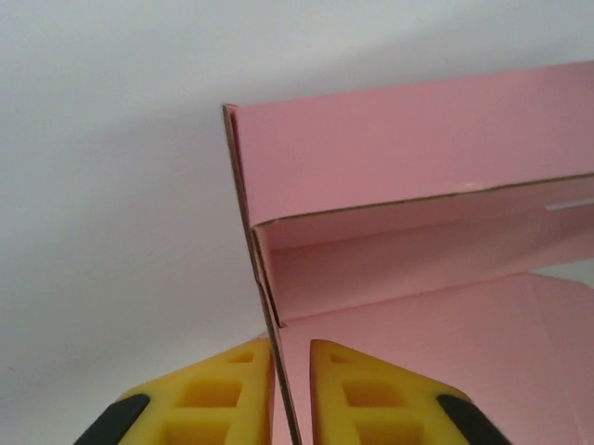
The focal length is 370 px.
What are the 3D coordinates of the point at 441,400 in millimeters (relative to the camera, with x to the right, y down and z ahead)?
(25, 31, 62)

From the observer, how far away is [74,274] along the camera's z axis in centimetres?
18.3

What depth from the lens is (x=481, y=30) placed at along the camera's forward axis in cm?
24.3

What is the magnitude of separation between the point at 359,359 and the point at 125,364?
0.470 feet

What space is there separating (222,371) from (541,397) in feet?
0.632

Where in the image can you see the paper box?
(418, 139)

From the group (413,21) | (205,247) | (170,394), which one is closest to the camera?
(170,394)

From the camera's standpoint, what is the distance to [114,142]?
0.200 m

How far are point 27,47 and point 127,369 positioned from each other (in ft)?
0.619

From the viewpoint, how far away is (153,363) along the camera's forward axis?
0.178 meters

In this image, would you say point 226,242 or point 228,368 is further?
point 226,242

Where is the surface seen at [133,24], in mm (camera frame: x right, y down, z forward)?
(-96, -119, 217)

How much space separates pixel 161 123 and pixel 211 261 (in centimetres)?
8.4

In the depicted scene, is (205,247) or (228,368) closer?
(228,368)

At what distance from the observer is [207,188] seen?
0.200 metres

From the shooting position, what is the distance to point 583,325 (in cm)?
19.6

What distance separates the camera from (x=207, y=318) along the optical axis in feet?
0.609

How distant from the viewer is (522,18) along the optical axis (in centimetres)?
24.8
